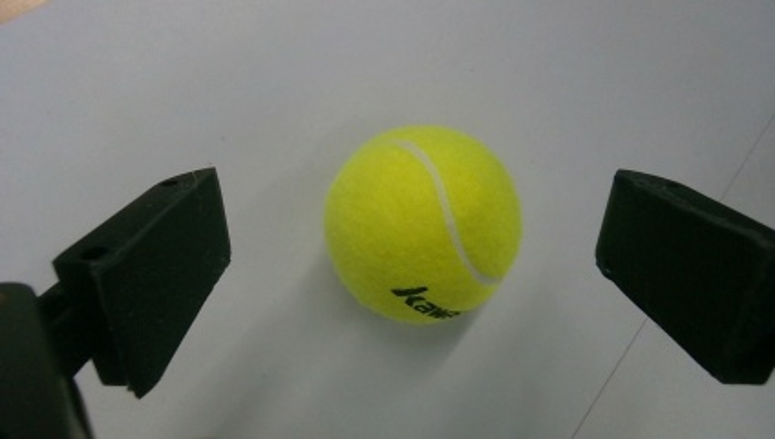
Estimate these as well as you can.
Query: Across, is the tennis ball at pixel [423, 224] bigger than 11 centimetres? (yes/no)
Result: No
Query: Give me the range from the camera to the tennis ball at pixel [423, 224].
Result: Looks like 10.6 centimetres.
